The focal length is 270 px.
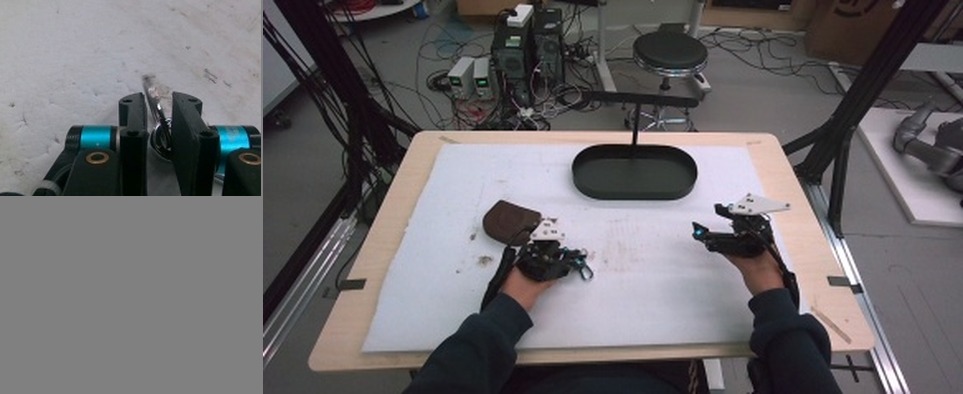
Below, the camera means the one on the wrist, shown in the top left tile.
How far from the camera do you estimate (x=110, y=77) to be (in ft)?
0.433

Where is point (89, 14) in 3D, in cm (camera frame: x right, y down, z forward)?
(-2.3, -4.6, 15.4)

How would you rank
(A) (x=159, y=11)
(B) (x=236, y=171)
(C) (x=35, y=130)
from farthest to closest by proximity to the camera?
(A) (x=159, y=11)
(C) (x=35, y=130)
(B) (x=236, y=171)

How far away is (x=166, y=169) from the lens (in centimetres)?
9.9

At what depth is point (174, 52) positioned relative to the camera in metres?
0.147

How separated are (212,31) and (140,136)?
0.365ft

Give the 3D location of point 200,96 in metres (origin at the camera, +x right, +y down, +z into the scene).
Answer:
(0.034, 0.000, 0.133)

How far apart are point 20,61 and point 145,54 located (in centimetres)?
6.2

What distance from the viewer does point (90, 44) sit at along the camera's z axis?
142 mm

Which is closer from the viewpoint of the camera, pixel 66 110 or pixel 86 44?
pixel 66 110

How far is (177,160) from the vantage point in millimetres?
89

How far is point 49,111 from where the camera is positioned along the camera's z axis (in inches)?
4.61

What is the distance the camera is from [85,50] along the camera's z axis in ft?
0.457

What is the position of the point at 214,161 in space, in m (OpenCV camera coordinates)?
(0.023, 0.018, 0.074)

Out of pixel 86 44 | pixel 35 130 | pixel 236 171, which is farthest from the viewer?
pixel 86 44

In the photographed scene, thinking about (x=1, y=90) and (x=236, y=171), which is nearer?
(x=236, y=171)

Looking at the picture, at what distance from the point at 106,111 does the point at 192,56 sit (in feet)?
0.194

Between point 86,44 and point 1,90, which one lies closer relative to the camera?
point 1,90

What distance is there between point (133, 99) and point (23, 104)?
51 mm

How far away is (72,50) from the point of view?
138 mm

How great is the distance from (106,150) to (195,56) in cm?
9.5

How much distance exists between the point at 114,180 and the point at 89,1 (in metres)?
0.126

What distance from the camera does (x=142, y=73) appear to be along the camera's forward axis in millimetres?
137
